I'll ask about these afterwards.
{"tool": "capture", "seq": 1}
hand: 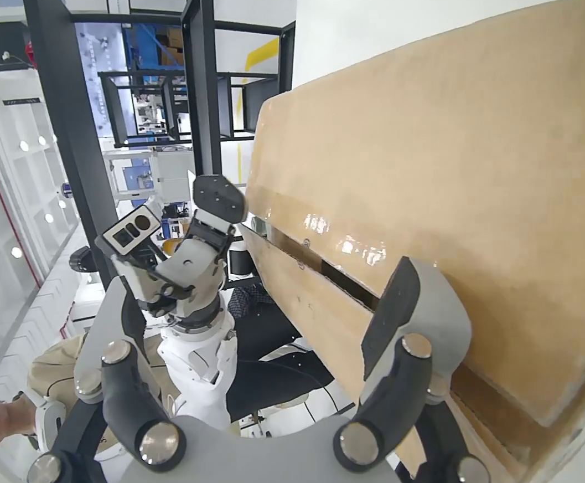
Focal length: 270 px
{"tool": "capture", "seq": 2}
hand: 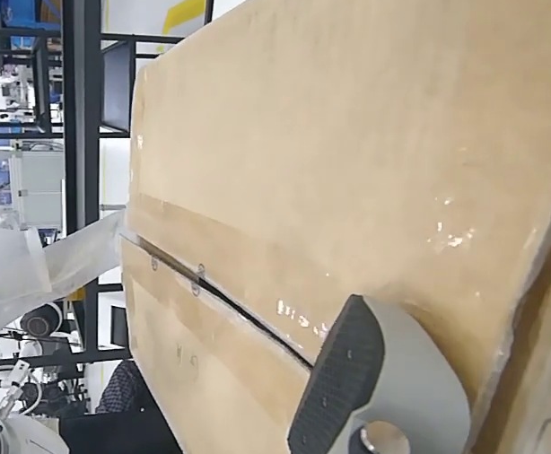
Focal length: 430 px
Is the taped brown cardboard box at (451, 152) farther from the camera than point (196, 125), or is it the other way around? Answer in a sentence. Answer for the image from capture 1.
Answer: Point (196, 125) is the farther one.
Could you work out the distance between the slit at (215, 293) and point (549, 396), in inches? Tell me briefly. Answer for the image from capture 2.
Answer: About 5.0 inches.
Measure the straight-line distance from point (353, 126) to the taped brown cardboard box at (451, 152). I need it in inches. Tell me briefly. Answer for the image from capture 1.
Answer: About 2.4 inches.
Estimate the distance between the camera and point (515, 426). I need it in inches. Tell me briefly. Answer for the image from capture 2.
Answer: Estimated at 3.9 inches.
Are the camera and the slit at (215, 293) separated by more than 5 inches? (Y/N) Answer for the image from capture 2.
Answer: Y
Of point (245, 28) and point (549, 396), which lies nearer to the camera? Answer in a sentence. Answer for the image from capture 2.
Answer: The closer one is point (549, 396).
